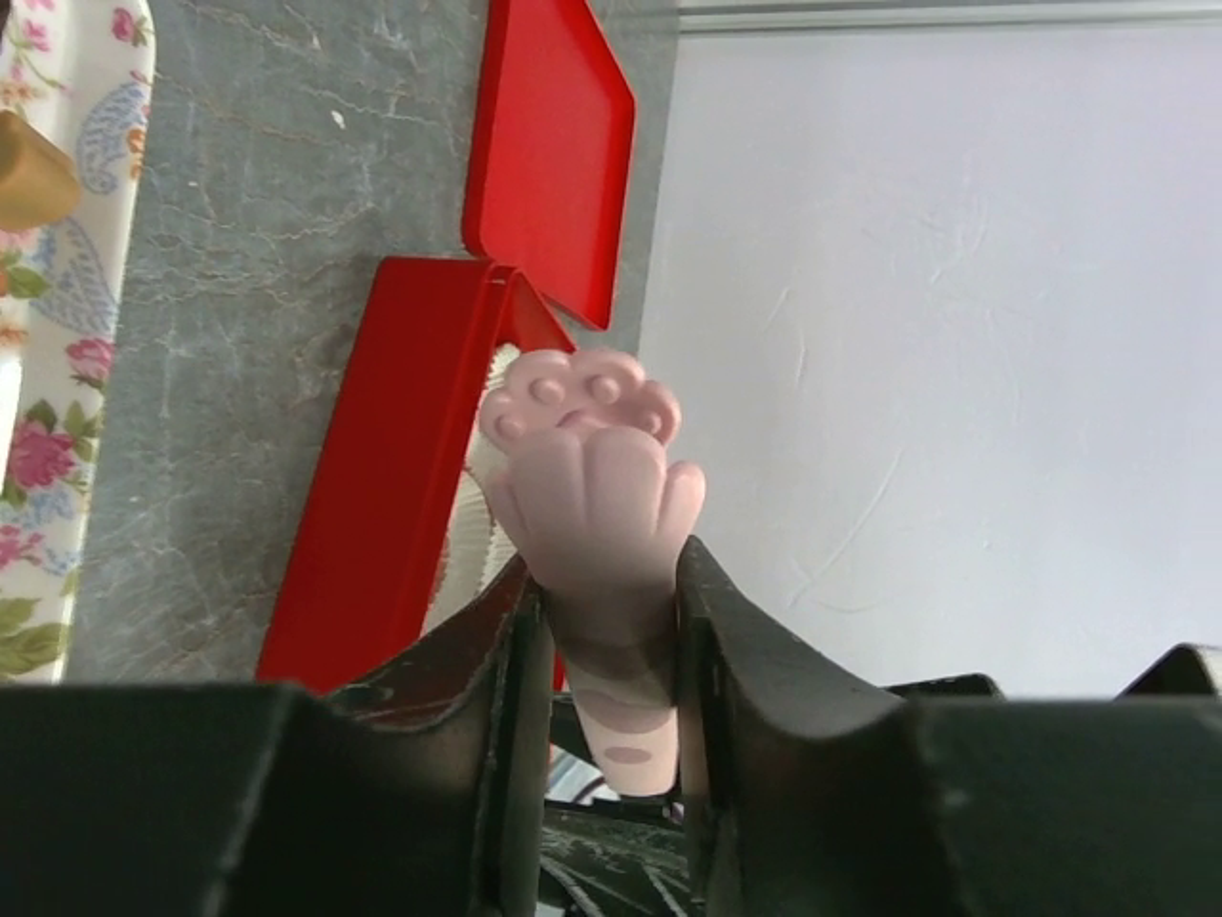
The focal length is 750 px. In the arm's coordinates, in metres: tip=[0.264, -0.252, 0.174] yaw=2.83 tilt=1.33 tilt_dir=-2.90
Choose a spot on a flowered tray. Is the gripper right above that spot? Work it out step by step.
Flowered tray: pixel (73, 56)
Spot straight below the gripper: (26, 480)
Offset right in the picture ≈ 0.041 m
Offset up in the picture ≈ 0.102 m
Picture right, in the arm's axes = (cos(yaw), sin(yaw)) = (cos(2.83), sin(2.83)) = (-0.952, 0.307)
Picture up, in the arm's axes = (-sin(yaw), cos(yaw)) = (-0.307, -0.952)
Move = offset right * picture right + offset up * picture up = 0.041 * (-0.952, 0.307) + 0.102 * (-0.307, -0.952) = (-0.070, -0.085) m
New position = tip + move = (0.264, -0.252) + (-0.070, -0.085) = (0.194, -0.337) m
Length of the move = sqrt((-0.070)^2 + (-0.085)^2) = 0.110 m
Lined up (within 0.02 m)? 0.110 >= 0.02, so no
